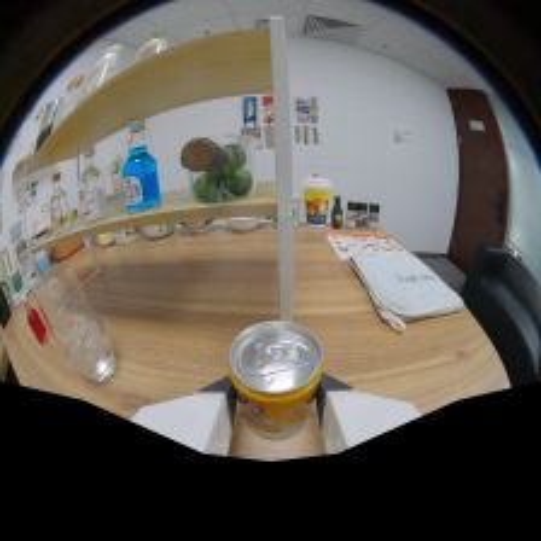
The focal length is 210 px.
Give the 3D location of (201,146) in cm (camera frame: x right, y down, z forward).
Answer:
(-3.5, -6.5, 9.0)

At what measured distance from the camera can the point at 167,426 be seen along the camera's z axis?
0.057 m

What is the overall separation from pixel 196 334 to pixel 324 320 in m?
0.166

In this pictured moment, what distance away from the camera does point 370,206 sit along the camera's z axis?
565mm

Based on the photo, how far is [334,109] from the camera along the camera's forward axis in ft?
4.746

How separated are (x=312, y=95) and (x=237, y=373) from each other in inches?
84.70

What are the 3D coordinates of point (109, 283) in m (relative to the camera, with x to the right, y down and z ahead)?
(-0.352, 0.026, 0.363)

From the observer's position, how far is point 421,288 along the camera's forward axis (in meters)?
0.285

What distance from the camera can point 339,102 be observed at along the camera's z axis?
1401 mm

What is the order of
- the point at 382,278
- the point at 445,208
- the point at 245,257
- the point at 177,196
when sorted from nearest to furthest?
the point at 177,196 → the point at 382,278 → the point at 245,257 → the point at 445,208

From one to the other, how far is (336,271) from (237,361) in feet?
1.033

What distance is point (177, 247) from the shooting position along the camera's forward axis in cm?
51.9

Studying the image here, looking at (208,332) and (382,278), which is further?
(382,278)

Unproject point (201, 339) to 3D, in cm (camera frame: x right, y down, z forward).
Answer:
(-8.5, 8.3, 24.1)

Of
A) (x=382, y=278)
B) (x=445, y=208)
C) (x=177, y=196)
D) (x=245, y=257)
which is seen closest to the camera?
(x=177, y=196)

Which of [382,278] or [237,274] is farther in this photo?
[237,274]

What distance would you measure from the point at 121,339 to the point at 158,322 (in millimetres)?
63

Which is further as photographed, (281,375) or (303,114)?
(303,114)

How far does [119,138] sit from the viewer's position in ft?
3.539

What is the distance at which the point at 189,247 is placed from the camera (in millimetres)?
511

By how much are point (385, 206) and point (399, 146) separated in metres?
0.710

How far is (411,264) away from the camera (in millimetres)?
362

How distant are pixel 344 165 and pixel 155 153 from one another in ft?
6.105
